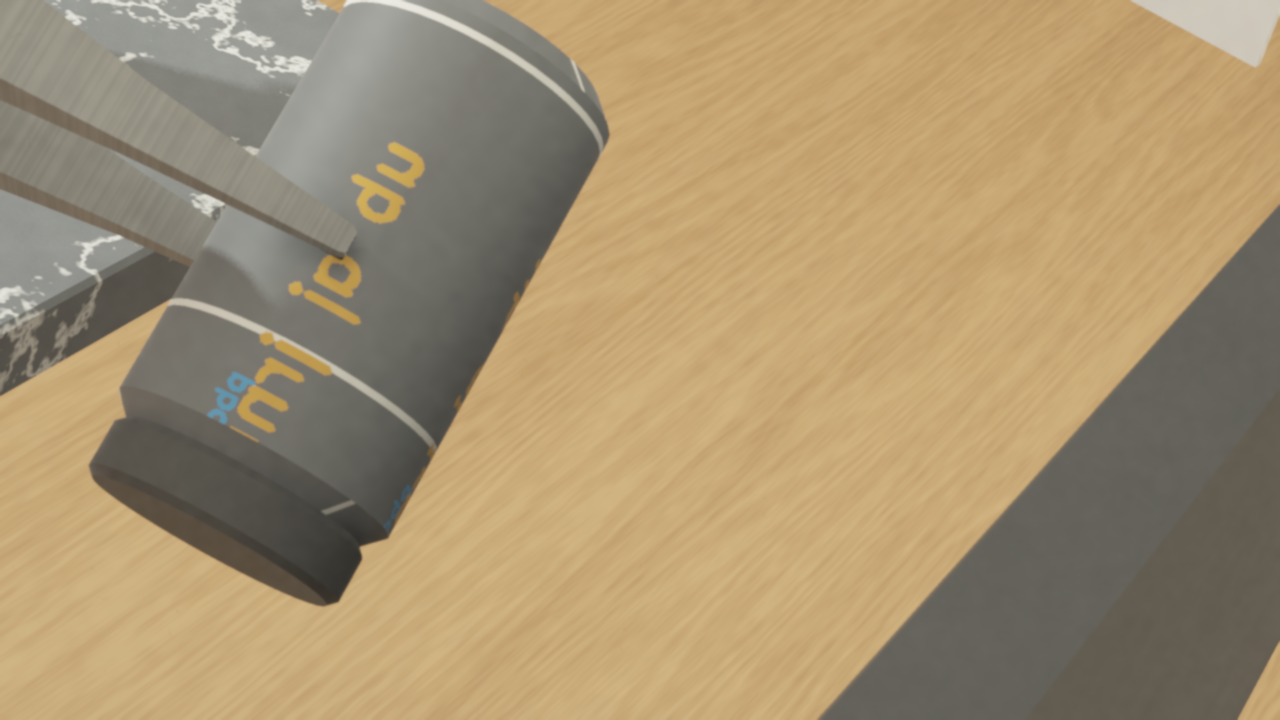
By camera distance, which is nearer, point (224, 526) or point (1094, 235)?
point (224, 526)

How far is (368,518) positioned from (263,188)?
7.6 cm

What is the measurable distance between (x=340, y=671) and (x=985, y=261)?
1099mm

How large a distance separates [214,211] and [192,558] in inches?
52.00

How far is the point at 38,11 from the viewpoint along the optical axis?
0.562m

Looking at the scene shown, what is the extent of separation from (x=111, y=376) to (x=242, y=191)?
182.6cm

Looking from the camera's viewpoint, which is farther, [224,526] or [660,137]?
[660,137]

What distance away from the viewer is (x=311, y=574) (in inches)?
23.11

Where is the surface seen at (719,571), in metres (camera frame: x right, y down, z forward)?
(0.070, 0.185, 2.376)

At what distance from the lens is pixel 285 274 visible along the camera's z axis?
0.587 meters

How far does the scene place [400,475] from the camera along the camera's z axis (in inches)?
23.55

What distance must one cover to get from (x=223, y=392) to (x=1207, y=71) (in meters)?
3.123

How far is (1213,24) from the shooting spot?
1.032 metres

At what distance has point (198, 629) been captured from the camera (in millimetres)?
2125

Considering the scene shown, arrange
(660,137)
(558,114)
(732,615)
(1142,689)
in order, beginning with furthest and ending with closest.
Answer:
(660,137) → (732,615) → (558,114) → (1142,689)

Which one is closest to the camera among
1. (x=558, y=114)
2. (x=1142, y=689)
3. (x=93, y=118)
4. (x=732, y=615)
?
(x=1142, y=689)

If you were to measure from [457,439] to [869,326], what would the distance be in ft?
1.802

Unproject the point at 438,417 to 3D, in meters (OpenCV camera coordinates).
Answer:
(-0.045, 0.013, 0.604)

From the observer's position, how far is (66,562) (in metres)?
2.146

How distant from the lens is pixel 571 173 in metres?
0.618

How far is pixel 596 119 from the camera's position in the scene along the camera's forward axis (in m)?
0.619

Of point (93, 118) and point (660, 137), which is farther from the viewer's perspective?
point (660, 137)

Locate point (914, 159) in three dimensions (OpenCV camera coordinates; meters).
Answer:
(0.316, -0.231, 3.123)
